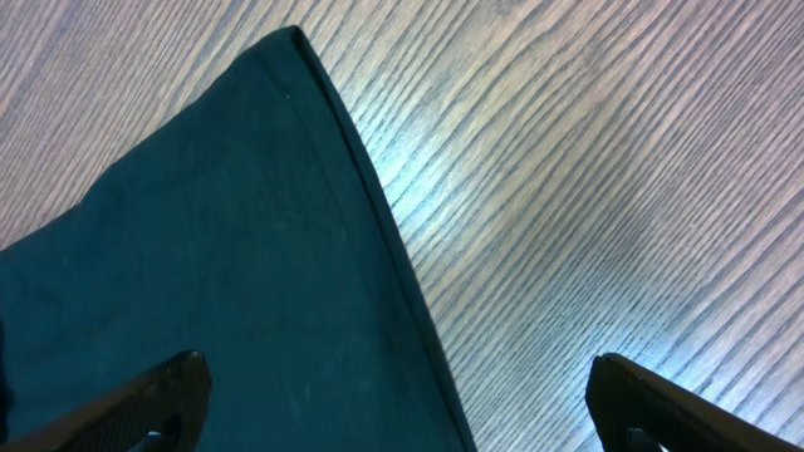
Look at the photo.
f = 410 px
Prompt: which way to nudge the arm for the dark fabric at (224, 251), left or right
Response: left

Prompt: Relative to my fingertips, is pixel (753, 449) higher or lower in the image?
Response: lower

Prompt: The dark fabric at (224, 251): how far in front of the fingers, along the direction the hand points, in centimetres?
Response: 12.7

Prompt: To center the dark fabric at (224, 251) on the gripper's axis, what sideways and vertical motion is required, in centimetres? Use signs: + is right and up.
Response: [-9.8, -3.7]

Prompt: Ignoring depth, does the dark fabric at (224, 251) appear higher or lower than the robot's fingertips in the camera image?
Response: higher

